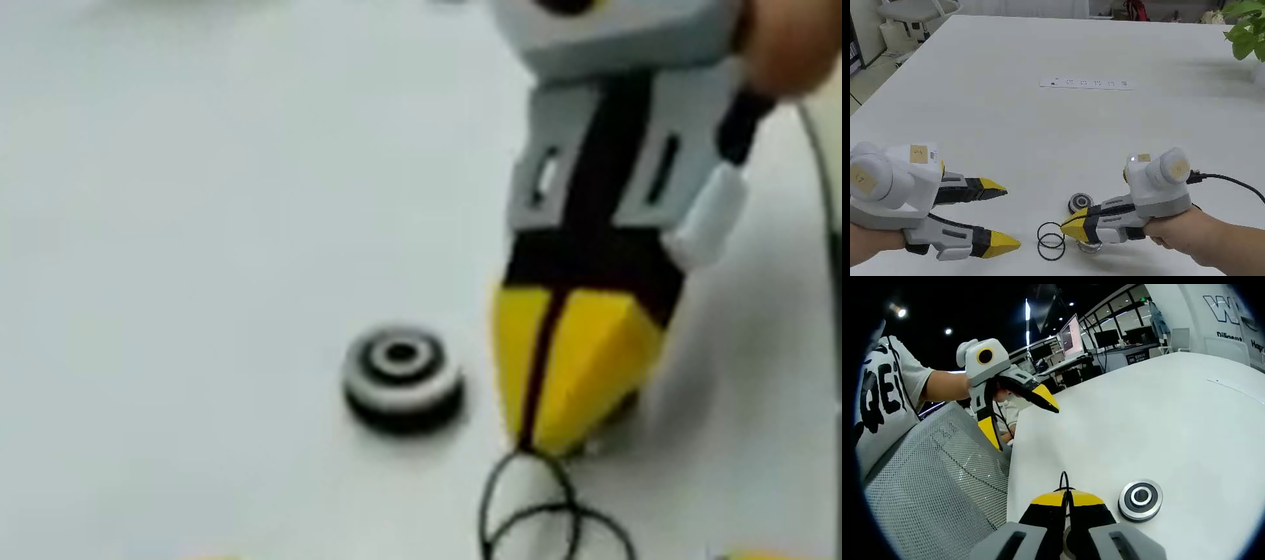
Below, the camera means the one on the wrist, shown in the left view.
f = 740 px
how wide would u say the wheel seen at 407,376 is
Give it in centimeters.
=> 4.1 cm
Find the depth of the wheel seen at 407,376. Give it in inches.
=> 9.8 in
